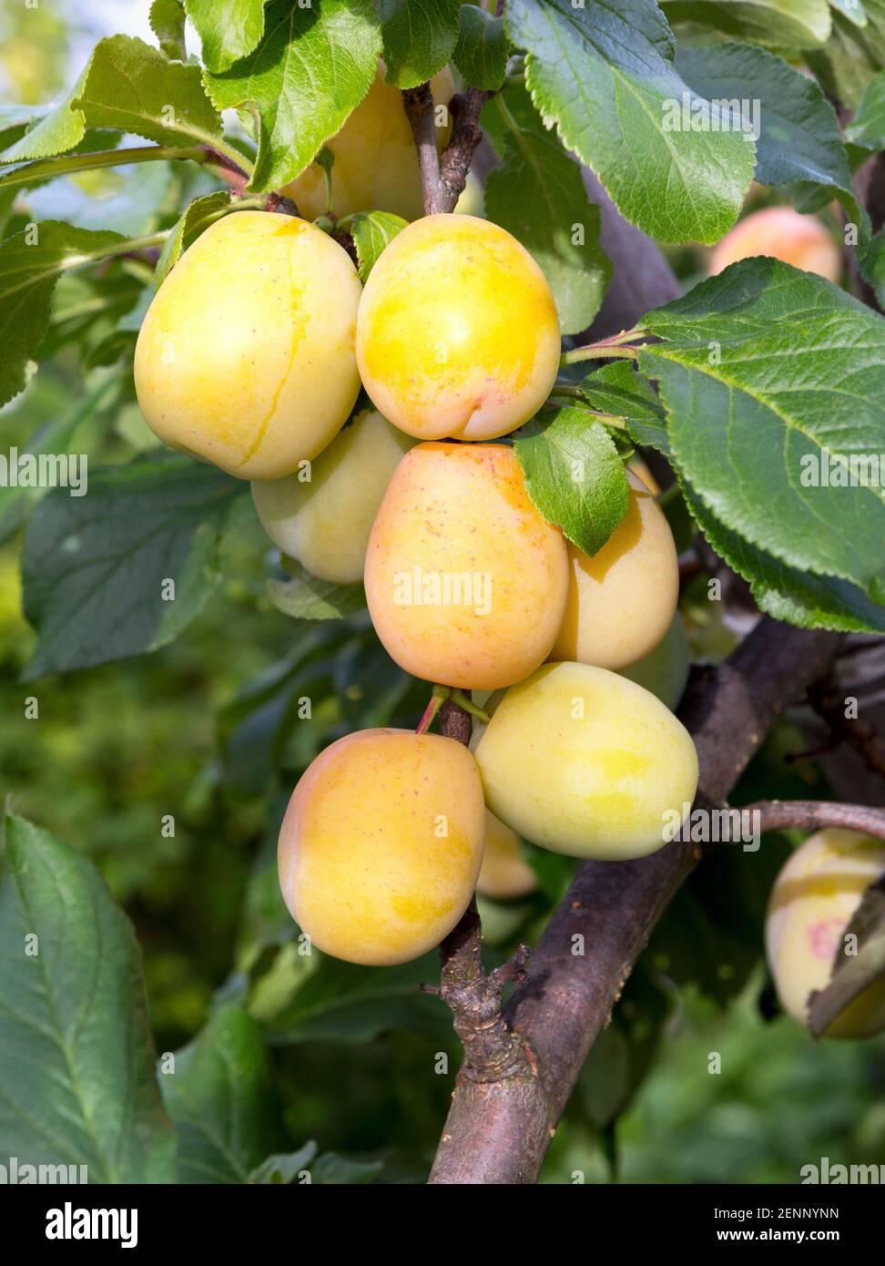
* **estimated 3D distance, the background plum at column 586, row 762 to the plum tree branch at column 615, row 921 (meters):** 0.063
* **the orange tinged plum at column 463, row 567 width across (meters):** 0.034
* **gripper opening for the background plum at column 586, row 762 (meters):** 0.037
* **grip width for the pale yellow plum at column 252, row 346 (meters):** 0.044
